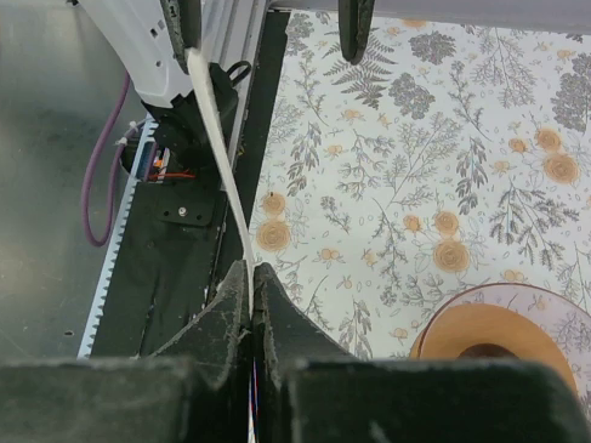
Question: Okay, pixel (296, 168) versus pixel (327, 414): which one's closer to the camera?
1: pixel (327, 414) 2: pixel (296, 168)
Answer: 1

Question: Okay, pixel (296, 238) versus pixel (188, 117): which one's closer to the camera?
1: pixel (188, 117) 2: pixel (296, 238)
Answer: 1

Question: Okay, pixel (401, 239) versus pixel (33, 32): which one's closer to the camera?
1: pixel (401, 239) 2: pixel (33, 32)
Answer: 1

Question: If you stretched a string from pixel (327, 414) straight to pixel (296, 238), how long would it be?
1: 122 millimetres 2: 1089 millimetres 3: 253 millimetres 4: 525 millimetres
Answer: 4

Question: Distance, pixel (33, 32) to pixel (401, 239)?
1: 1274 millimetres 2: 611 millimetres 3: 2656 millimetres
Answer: 2

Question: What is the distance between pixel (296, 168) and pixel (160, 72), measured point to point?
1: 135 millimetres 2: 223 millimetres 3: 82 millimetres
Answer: 2

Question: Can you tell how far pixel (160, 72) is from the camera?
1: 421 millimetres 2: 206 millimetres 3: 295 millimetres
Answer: 1

